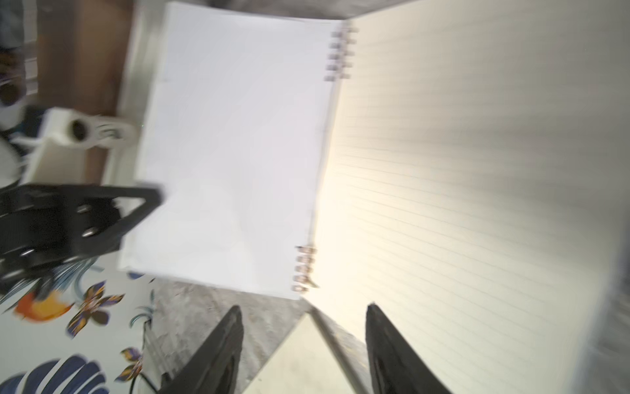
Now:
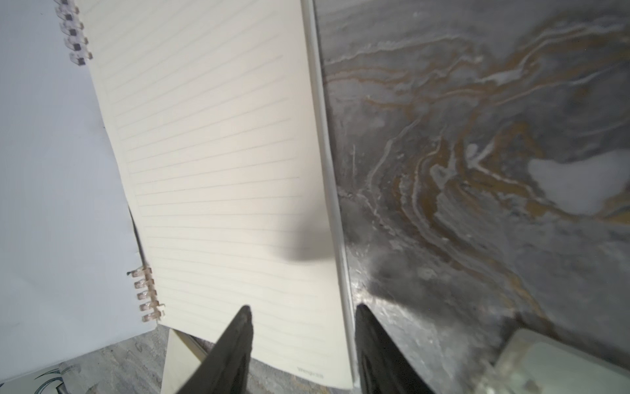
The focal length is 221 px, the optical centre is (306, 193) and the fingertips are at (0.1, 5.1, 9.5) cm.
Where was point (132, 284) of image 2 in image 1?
[296, 256]
